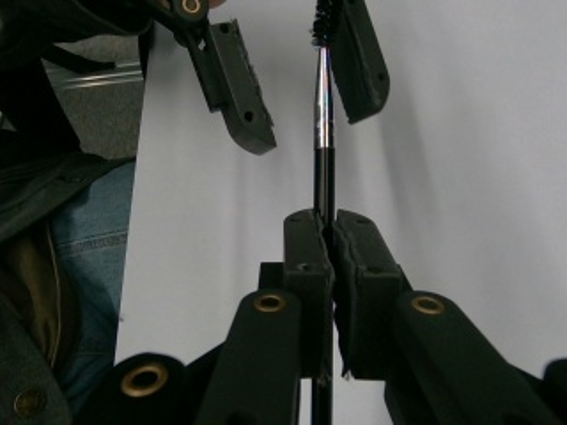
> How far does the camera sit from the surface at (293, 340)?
The surface at (293, 340) has a depth from the camera of 6.4 cm.
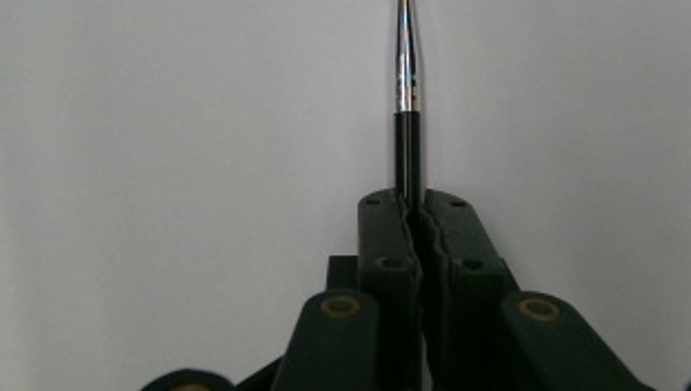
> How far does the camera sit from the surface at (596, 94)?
The surface at (596, 94) has a depth from the camera of 10.5 cm.
